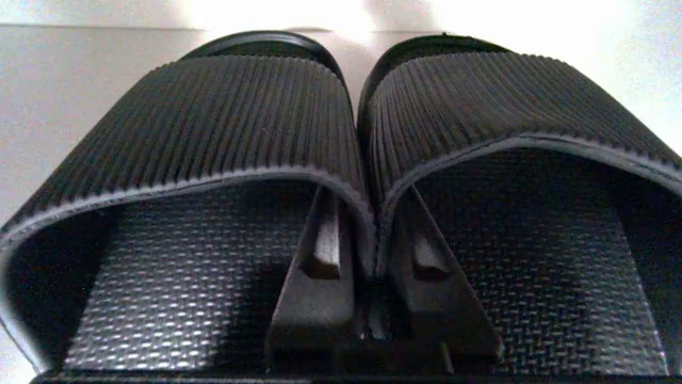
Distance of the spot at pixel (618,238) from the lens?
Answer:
Approx. 14.9 centimetres
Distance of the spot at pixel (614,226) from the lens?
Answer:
Approx. 15.1 centimetres
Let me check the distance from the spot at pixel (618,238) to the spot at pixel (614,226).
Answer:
Approx. 0.5 centimetres
